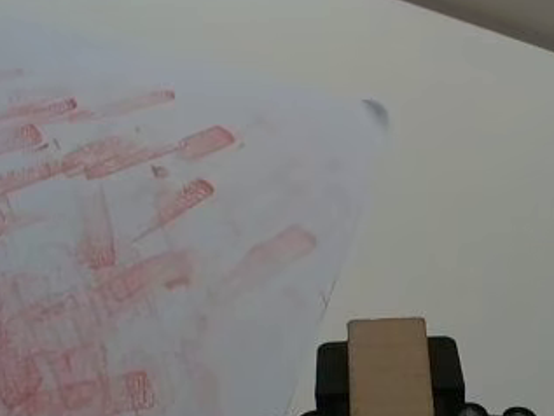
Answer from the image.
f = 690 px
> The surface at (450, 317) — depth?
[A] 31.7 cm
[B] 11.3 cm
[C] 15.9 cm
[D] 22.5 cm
D
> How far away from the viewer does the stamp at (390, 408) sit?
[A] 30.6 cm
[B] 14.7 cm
B
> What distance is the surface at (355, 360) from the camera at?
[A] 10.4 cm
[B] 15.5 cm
B
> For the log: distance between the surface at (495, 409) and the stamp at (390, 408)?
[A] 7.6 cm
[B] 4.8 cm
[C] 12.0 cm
A
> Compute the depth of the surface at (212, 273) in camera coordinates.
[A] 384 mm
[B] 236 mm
B
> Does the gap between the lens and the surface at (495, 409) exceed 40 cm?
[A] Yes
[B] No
B
